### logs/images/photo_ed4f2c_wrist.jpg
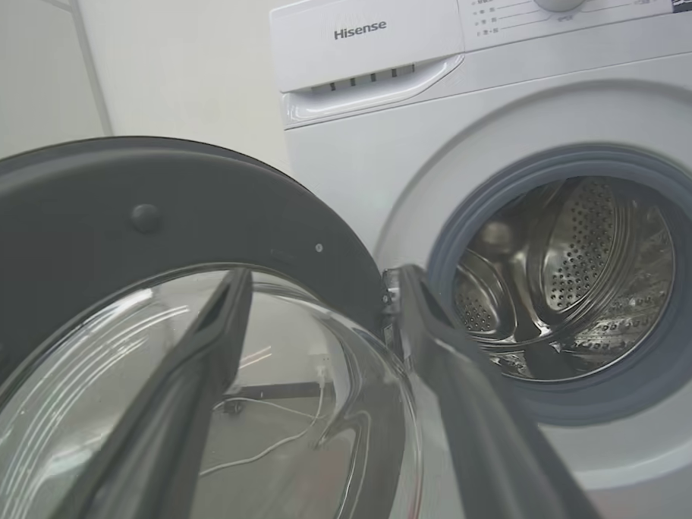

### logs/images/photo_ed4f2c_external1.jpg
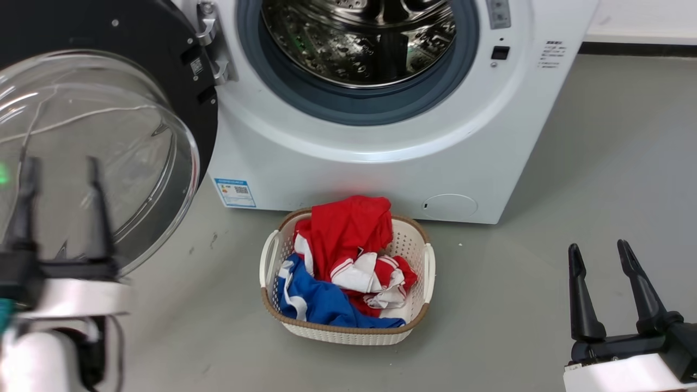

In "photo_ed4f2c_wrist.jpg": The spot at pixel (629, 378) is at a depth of 18.3 in.
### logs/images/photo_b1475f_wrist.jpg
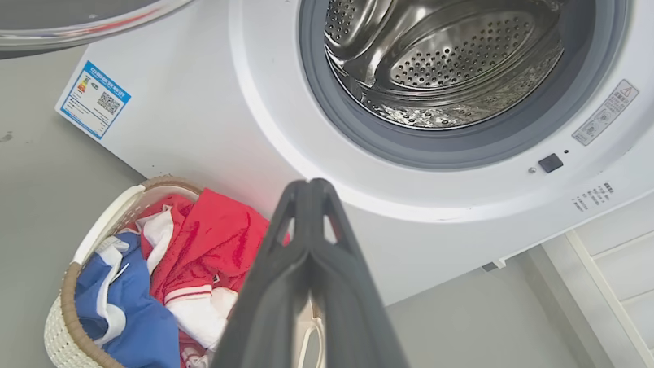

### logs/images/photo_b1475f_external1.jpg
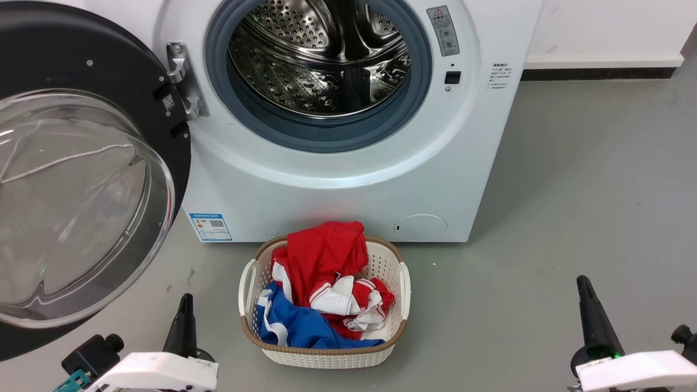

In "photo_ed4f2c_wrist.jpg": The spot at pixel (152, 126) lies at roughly 41.5 in from the camera.
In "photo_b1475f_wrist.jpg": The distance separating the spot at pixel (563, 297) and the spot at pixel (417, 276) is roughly 62.6 in.
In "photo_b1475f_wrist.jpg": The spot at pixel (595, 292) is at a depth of 72.1 in.
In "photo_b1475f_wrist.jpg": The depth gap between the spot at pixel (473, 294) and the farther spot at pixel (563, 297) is 23.8 in.
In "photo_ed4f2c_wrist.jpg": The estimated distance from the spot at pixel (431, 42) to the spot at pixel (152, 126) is 37.3 in.
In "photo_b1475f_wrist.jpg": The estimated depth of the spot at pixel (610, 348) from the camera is 71.2 in.
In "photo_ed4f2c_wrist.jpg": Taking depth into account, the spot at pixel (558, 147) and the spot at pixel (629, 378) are 12.1 in apart.
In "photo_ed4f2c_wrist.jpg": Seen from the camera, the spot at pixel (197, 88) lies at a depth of 39.7 in.
